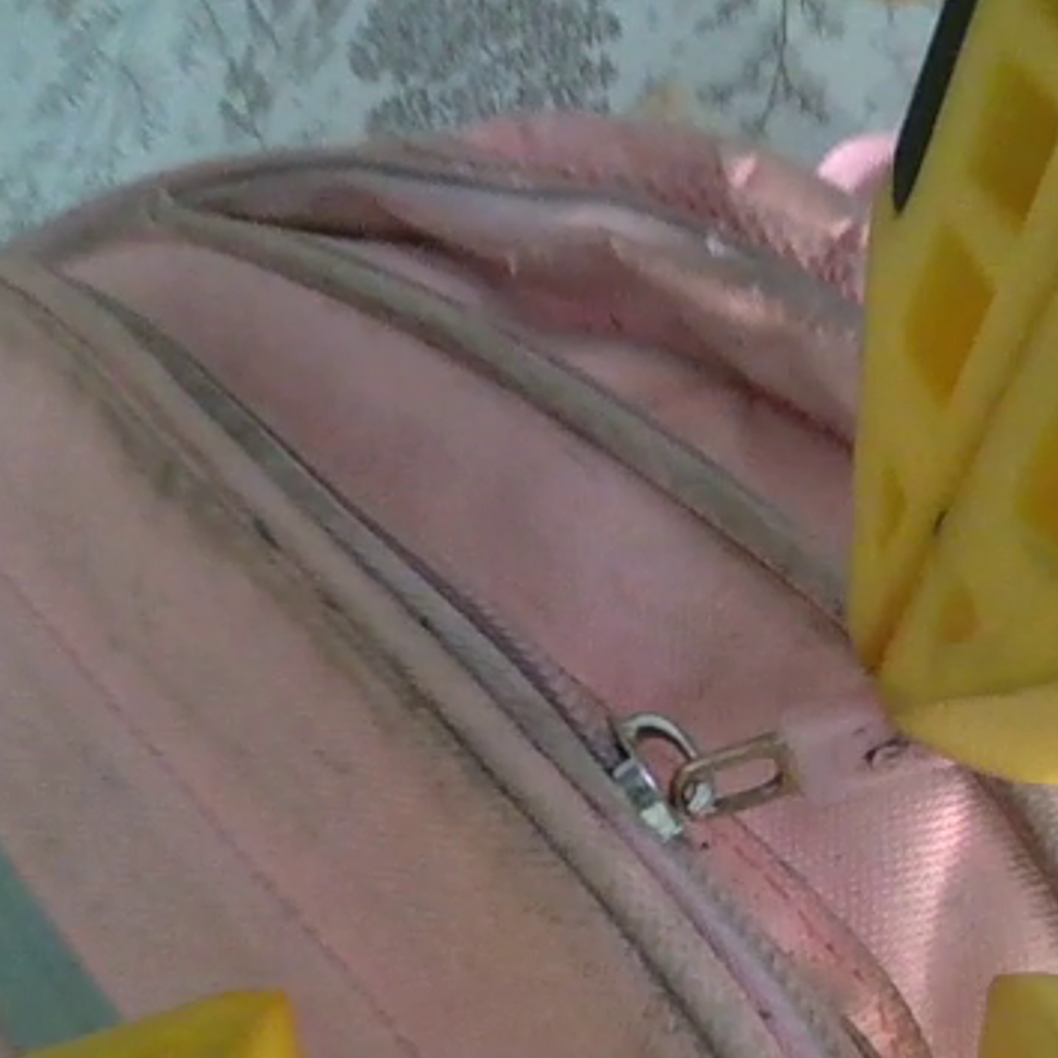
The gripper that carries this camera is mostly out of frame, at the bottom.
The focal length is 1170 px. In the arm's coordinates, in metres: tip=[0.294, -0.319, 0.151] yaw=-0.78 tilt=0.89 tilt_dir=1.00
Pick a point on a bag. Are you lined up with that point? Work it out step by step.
Bag: at (303, 557)
Where the gripper would land, going straight down: (664, 1048)
Gap right in the picture ≈ -0.038 m
Gap up in the picture ≈ 0.051 m
Picture right, in the arm's axes = (cos(yaw), sin(yaw)) = (cos(-0.78), sin(-0.78)) = (0.711, -0.703)
Picture up, in the arm's axes = (-sin(yaw), cos(yaw)) = (0.703, 0.711)
Move = gap right · picture right + gap up · picture up = -0.038 · (0.711, -0.703) + 0.051 · (0.703, 0.711) = (0.009, 0.063) m
Goal = tip + move = (0.294, -0.319) + (0.009, 0.063) = (0.303, -0.256) m
Distance to move = √(0.009² + 0.063²) = 0.064 m
Lined up (within 0.02 m)? 0.064 ≥ 0.02, so no
